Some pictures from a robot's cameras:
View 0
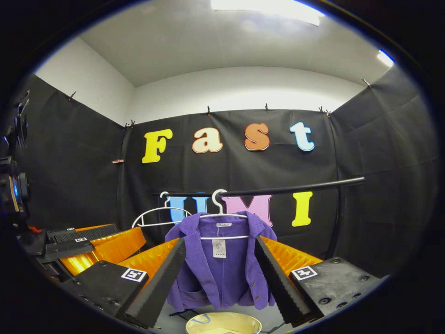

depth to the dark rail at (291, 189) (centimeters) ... 32.1
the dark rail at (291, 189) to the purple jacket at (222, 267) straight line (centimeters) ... 38.6
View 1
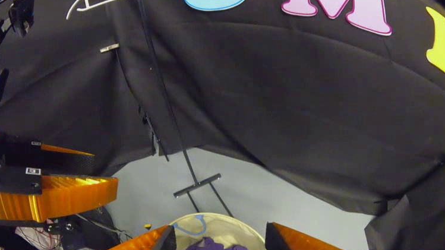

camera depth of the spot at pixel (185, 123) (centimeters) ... 102.8
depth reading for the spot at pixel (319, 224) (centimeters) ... 70.7
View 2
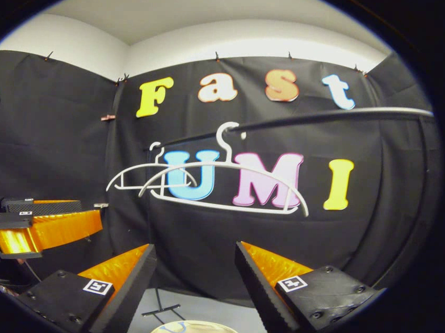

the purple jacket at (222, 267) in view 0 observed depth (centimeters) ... 40.9
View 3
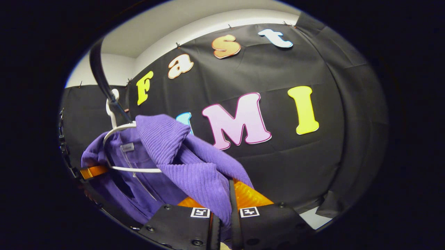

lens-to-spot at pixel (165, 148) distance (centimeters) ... 10.5
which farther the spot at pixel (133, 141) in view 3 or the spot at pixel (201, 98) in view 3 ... spot at pixel (201, 98) in view 3
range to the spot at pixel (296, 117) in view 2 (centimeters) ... 22.2
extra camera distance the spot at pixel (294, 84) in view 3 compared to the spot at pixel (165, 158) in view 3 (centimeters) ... 36.4
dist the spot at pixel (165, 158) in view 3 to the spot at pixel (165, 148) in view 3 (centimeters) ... 1.2
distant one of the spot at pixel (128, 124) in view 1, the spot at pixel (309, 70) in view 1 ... spot at pixel (128, 124) in view 1
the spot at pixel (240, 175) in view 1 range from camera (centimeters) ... 95.0
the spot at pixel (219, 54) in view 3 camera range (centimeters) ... 57.7
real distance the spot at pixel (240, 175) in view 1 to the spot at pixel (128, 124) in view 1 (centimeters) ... 72.1
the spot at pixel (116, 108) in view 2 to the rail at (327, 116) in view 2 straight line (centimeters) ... 125.6
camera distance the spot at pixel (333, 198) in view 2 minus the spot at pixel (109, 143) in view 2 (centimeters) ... -21.5
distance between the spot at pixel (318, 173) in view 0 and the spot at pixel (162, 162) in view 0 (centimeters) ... 120.2
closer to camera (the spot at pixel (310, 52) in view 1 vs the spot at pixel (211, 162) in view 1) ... spot at pixel (310, 52) in view 1
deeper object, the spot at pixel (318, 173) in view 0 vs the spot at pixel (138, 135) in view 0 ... spot at pixel (138, 135) in view 0
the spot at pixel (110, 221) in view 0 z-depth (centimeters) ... 81.6
